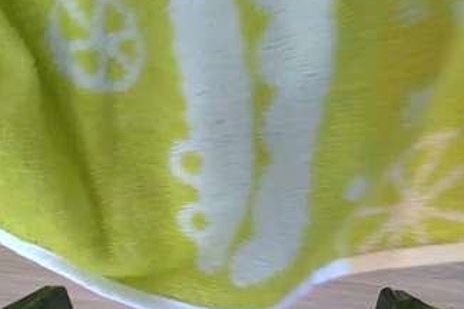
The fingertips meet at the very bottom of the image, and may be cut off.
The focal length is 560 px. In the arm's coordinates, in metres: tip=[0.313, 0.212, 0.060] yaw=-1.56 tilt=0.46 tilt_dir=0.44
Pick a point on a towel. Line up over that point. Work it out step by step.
Towel: at (209, 100)
Spot straight below the gripper: (249, 225)
Error right in the picture ≈ -0.013 m
Error up in the picture ≈ 0.042 m
Picture right, in the arm's axes = (cos(yaw), sin(yaw)) = (cos(-1.56), sin(-1.56)) = (0.011, -1.000)
Picture up, in the arm's axes = (-sin(yaw), cos(yaw)) = (1.000, 0.011)
Move = error right × picture right + error up × picture up = -0.013 × (0.011, -1.000) + 0.042 × (1.000, 0.011) = (0.042, 0.013) m
Target = tip + move = (0.313, 0.212) + (0.042, 0.013) = (0.355, 0.225) m
Length of the move = √(0.042² + 0.013²) = 0.044 m
Already lined up (within 0.02 m)? 0.044 ≥ 0.02, so no
